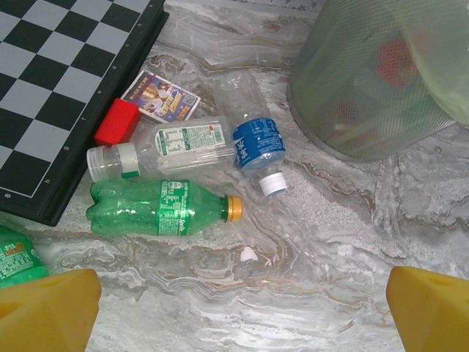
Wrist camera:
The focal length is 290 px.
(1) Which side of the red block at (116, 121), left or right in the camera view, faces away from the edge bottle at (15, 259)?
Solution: Right.
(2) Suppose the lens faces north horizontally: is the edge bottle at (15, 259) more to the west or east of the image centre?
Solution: West.
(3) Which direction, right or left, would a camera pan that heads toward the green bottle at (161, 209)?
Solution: Left.
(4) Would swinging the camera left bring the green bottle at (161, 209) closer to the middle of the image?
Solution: Yes.
